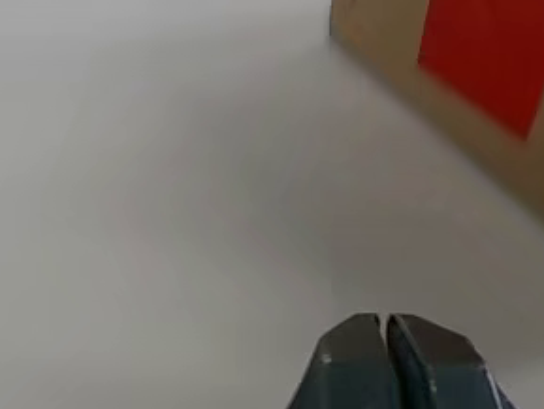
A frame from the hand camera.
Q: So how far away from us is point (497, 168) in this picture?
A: 19.9 centimeters
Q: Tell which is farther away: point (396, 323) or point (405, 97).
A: point (405, 97)
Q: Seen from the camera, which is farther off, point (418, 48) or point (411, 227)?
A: point (418, 48)
